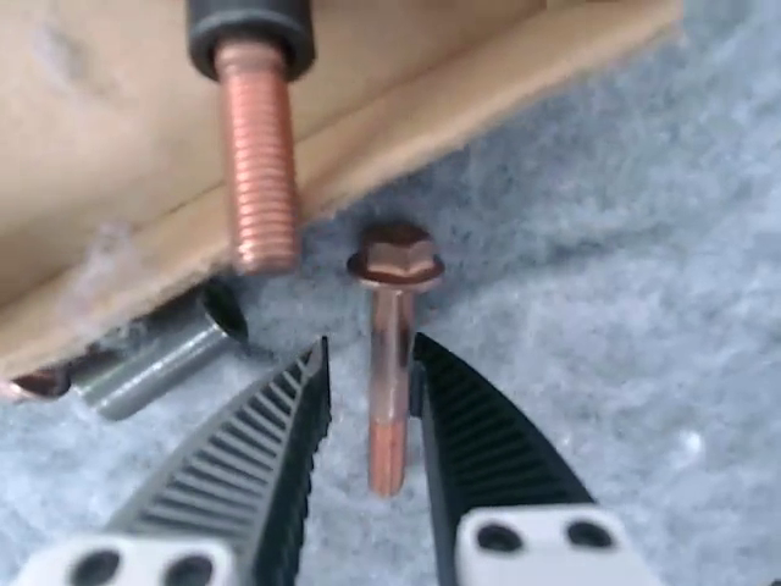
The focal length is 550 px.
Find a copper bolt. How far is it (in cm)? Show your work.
Position in the image: (250, 66)
Endpoints: (248, 39), (269, 271)
Size in pixels = √((269 − 248)² + (271 − 39)²) = 233 px
Real size ≈ 3.0 cm
Distance from the camera = focal length × real size ÷ size in pixels = 550 × 3.0 ÷ 233 = 7.1 cm
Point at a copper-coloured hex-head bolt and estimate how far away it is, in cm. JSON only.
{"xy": [397, 263], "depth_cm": 11.3}
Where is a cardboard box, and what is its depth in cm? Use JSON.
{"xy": [112, 214], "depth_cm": 11.2}
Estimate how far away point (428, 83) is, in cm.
9.7
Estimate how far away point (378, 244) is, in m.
0.11
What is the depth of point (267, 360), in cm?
13.0
